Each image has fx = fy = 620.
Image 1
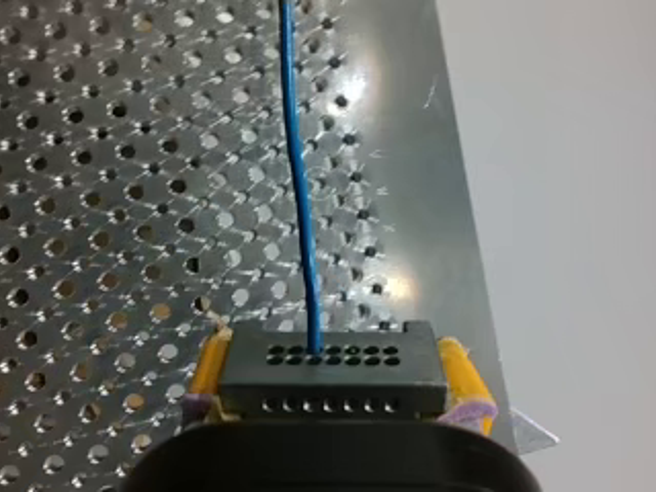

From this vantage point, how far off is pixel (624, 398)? I'd say 37.0 centimetres.
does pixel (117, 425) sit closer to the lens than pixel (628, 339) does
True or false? true
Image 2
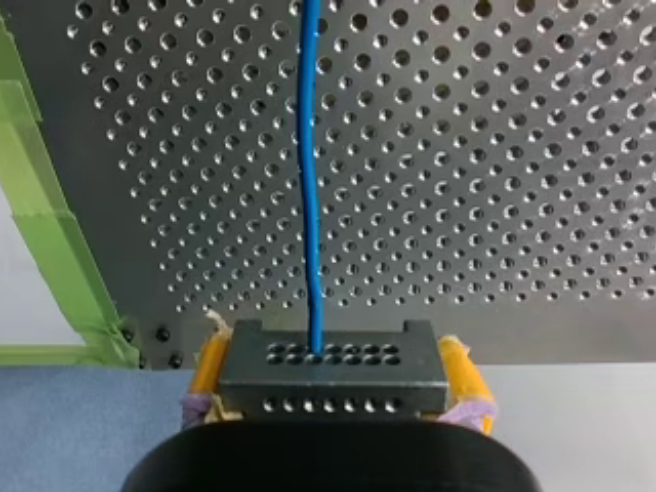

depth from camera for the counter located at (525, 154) 33.6 centimetres, roughly.
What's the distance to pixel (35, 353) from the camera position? 48.7 centimetres from the camera.
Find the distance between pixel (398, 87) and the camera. The depth is 31.8 centimetres.
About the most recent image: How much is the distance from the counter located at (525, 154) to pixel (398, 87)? I get 8.0 centimetres.
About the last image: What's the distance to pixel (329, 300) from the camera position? Pixel (329, 300) sits about 42.8 centimetres away.
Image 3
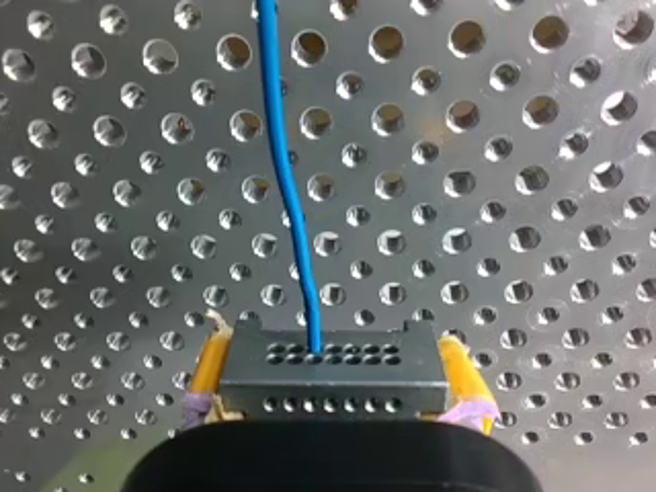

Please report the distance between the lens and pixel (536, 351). 21.1 centimetres from the camera.
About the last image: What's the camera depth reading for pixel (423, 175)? About 17.8 centimetres.
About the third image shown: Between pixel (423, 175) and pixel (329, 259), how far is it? Around 4.1 centimetres, point to point.
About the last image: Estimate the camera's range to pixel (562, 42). Pixel (562, 42) sits about 15.6 centimetres away.
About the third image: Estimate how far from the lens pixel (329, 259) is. Its depth is about 19.7 centimetres.
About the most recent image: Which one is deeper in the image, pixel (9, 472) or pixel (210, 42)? My answer is pixel (9, 472).
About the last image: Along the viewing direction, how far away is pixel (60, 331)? Depth: 22.4 centimetres.
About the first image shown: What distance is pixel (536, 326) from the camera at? The depth is 35.8 centimetres.
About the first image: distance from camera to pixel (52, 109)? 29.4 centimetres, roughly.
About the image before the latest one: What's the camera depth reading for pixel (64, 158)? About 36.5 centimetres from the camera.
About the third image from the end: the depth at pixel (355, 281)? It's roughly 32.4 centimetres from the lens.
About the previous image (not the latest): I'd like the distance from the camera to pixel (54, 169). 37.1 centimetres or so.
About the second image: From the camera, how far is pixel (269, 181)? That's 37.0 centimetres.
